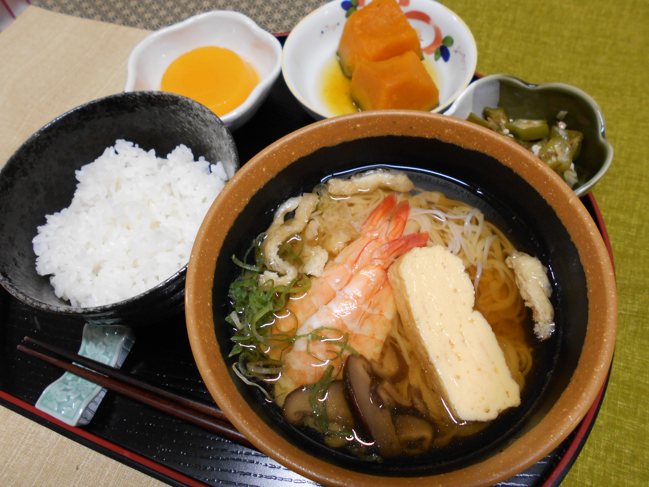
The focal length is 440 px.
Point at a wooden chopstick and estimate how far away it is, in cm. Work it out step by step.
Pixel: (146, 397)
Opposite edges: (17, 347), (253, 446)
Size in the image = √((253 − 17)² + (446 − 347)²) = 256 px
Physical size ≈ 11.2 cm
Depth = focal length × physical size ÷ size in the image = 440 × 11.2 ÷ 256 = 19.2 cm
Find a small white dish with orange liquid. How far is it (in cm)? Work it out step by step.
Pixel: (209, 63)
Opposite edges: (129, 57), (280, 69)
Size in the image = √((280 − 129)² + (69 − 57)²) = 151 px
Physical size ≈ 10.1 cm
Depth = focal length × physical size ÷ size in the image = 440 × 10.1 ÷ 151 = 29.4 cm
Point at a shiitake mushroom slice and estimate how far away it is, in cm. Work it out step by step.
Pixel: (370, 405)
Opposite edges: (348, 357), (393, 456)
Size in the image = √((393 − 348)² + (456 − 357)²) = 109 px
Physical size ≈ 4.4 cm
Depth = focal length × physical size ÷ size in the image = 440 × 4.4 ÷ 109 = 17.8 cm
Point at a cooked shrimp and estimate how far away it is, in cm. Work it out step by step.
Pixel: (346, 321)
Opposite edges: (278, 403), (424, 233)
Size in the image = √((424 − 278)² + (403 − 233)²) = 224 px
Physical size ≈ 10.0 cm
Depth = focal length × physical size ÷ size in the image = 440 × 10.0 ÷ 224 = 19.6 cm
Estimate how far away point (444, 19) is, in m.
0.286
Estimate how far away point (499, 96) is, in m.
0.256
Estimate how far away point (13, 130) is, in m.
0.304
